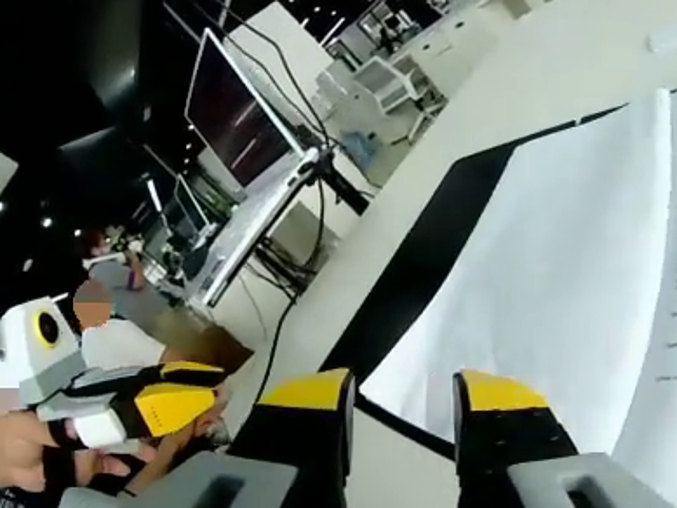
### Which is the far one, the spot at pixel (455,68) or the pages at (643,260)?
The more distant is the spot at pixel (455,68).

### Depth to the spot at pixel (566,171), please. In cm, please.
25.4 centimetres or so.

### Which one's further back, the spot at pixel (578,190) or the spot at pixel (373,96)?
The farther one is the spot at pixel (373,96).

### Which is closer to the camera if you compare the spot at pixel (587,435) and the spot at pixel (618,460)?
The spot at pixel (618,460).

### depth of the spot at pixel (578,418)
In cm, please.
Close to 12.8 centimetres.

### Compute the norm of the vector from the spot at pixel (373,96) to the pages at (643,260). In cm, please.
340.4 centimetres

